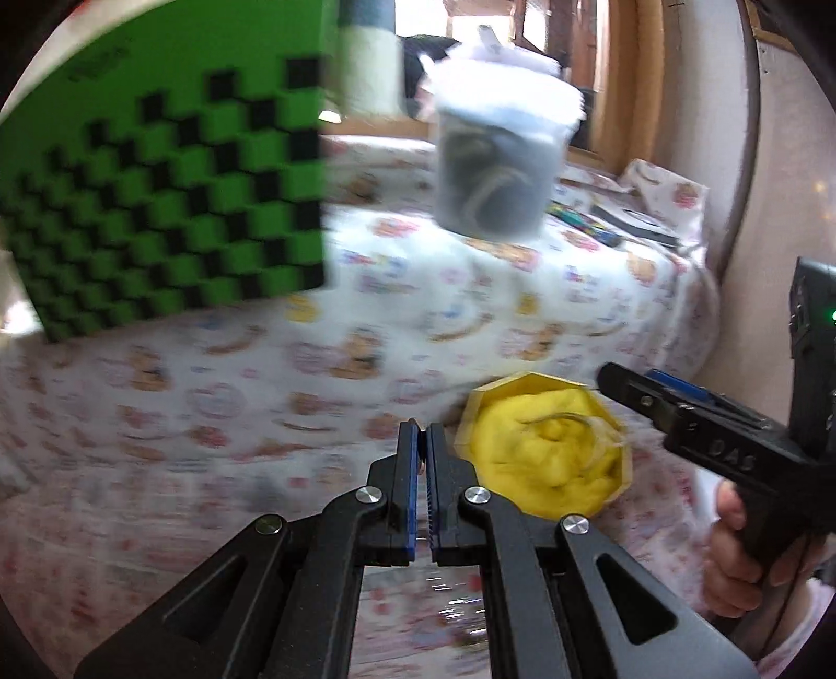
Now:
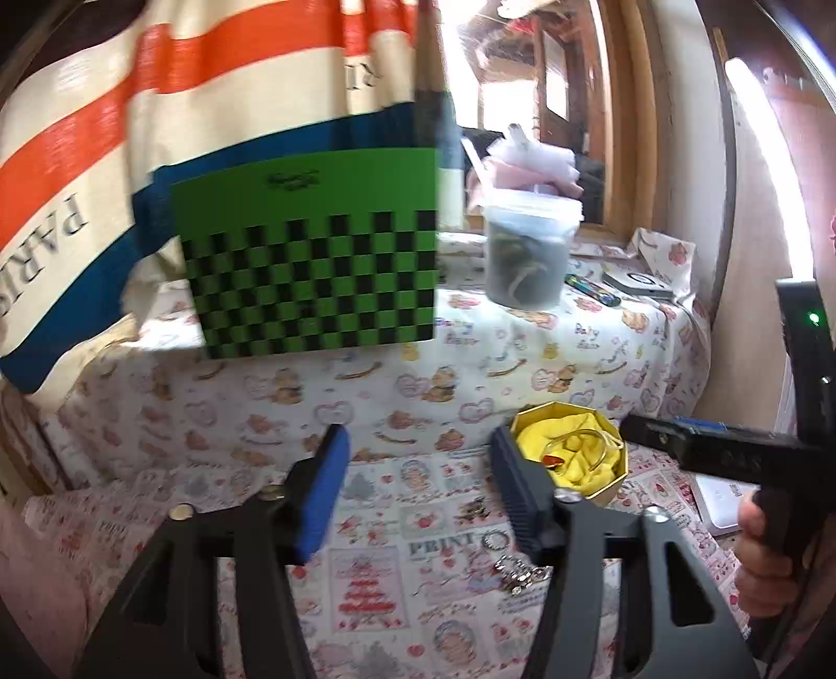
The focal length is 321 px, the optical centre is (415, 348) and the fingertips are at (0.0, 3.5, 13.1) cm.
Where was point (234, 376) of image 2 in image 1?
[87, 361]
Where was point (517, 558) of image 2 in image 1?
[475, 602]
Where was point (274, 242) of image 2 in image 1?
[74, 164]
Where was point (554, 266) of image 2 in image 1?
[539, 176]
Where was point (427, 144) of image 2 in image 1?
out of view
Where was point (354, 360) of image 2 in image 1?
[221, 327]
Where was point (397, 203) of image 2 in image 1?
[247, 54]
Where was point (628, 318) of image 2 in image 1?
[634, 265]
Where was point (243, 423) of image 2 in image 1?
[113, 416]
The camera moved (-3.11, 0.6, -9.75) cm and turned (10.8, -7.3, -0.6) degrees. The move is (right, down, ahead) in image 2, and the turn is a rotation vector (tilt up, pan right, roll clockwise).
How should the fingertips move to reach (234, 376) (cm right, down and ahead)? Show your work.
Same point in image 1: (87, 361)
Lens distortion: too large to triangulate
Estimated depth ≈ 23.5 cm
Right of the camera ≈ -15.0 cm
Down from the camera ≈ 2.3 cm
Offset = (right, down, depth) - fingertips = (-15.0, 2.3, 23.5) - (0.0, 3.5, 13.1) = (-15.0, -1.2, 10.4) cm
Between the fingers? no
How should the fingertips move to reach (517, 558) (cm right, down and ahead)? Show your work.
Same point in image 1: (475, 602)
Lens distortion: too large to triangulate
Estimated depth ≈ 20.3 cm
Right of the camera ≈ 7.9 cm
Down from the camera ≈ 16.3 cm
Offset = (right, down, depth) - fingertips = (7.9, 16.3, 20.3) - (0.0, 3.5, 13.1) = (7.9, 12.8, 7.2) cm
Between the fingers? no
